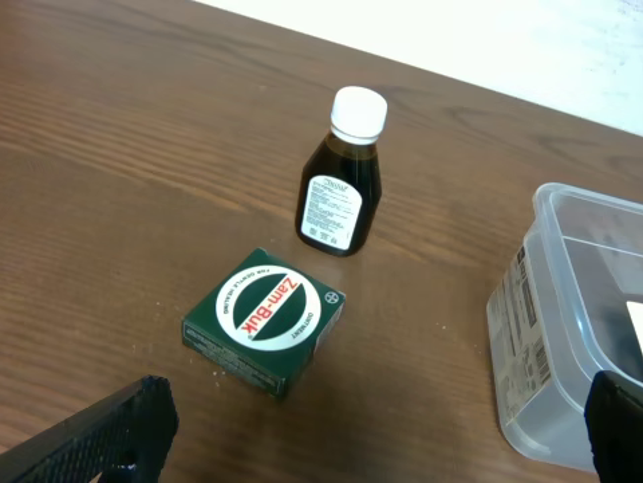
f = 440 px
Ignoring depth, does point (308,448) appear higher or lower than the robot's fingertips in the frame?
lower
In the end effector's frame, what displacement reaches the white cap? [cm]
left by 0.6, up by 3.2 and forward by 17.9
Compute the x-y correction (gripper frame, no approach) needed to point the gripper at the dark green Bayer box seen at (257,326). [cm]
left by 5.9 and down by 6.8
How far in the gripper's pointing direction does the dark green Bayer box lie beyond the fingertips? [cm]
11.5
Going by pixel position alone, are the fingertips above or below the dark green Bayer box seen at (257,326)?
below
